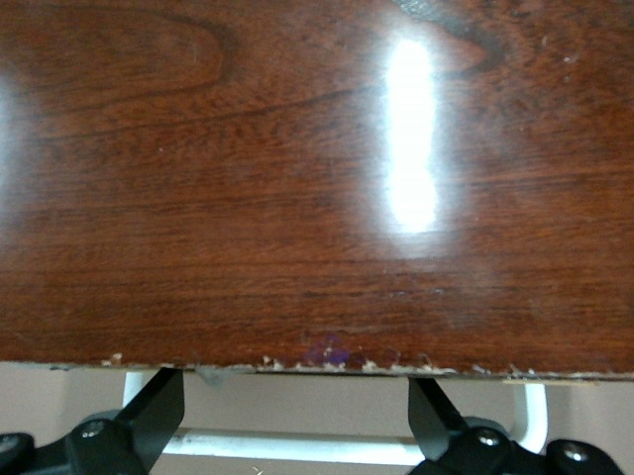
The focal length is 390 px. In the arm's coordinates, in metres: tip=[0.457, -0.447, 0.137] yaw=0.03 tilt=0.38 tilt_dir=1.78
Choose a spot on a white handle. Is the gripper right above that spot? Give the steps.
White handle: pixel (297, 445)
Spot straight below the gripper: (321, 371)
Offset right in the image ≈ 0.001 m
Offset up in the image ≈ -0.022 m
Image right, in the arm's axes = (cos(yaw), sin(yaw)) = (cos(0.03), sin(0.03)) = (1.000, 0.030)
Image up, in the arm's axes = (-sin(yaw), cos(yaw)) = (-0.030, 1.000)
Move = offset right × image right + offset up × image up = 0.001 × (1.000, 0.030) + (-0.022) × (-0.030, 1.000) = (0.002, -0.022) m
Goal = tip + move = (0.457, -0.447) + (0.002, -0.022) = (0.459, -0.469) m
Length of the move = √(0.002² + (-0.022)²) = 0.022 m
Lined up (within 0.02 m)? 0.022 ≥ 0.02, so no
